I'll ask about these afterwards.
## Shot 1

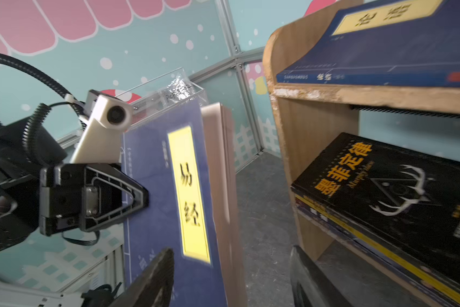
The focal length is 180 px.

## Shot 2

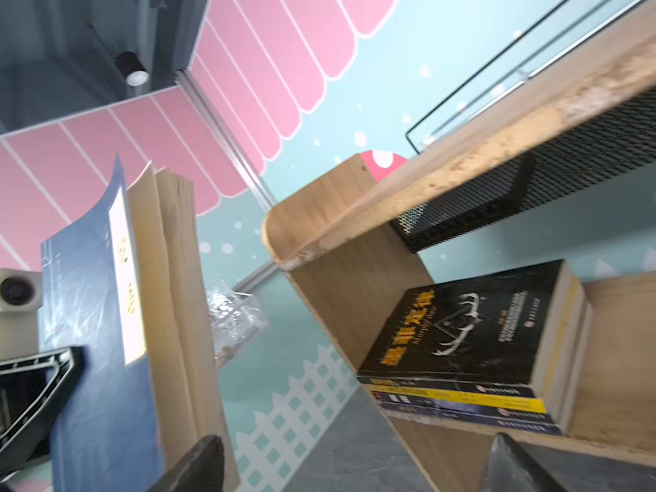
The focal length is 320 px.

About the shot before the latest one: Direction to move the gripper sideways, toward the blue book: right.
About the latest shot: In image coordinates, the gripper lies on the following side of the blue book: right.
